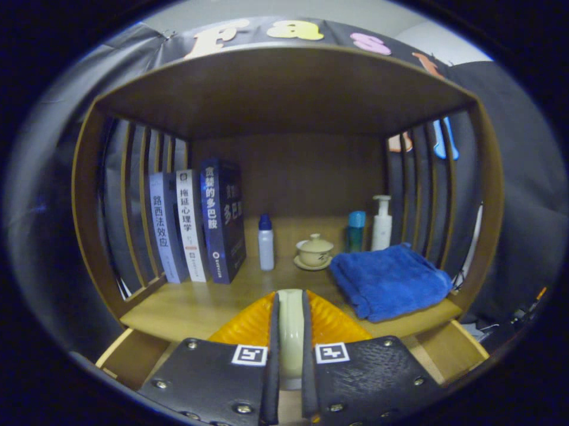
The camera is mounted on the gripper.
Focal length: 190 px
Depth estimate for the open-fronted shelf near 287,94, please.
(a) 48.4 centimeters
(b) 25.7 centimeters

b

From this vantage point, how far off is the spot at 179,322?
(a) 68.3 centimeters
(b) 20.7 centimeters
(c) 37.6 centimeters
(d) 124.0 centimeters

b

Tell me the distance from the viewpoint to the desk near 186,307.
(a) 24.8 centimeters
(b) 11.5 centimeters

a

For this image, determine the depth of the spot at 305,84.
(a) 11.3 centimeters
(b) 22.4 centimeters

b

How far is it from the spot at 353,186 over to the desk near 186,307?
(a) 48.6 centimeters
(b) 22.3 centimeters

a

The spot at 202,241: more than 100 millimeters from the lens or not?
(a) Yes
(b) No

a

